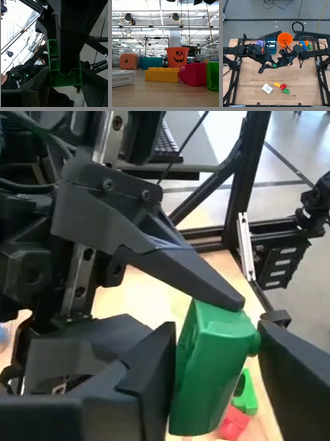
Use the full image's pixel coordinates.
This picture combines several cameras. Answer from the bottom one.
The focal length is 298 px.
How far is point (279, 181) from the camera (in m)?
2.761
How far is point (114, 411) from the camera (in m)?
0.046
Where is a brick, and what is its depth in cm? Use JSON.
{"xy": [211, 358], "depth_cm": 8.5}
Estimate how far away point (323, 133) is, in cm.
377.3
